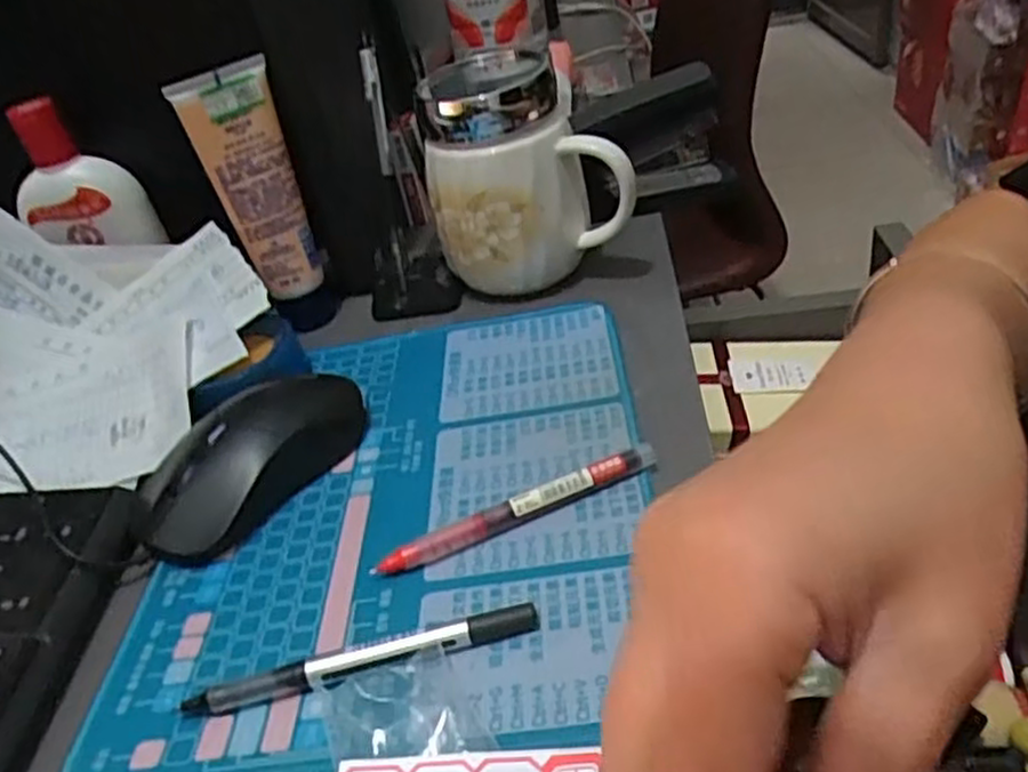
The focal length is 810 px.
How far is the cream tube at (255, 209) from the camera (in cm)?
44.6
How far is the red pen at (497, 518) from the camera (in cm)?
32.0
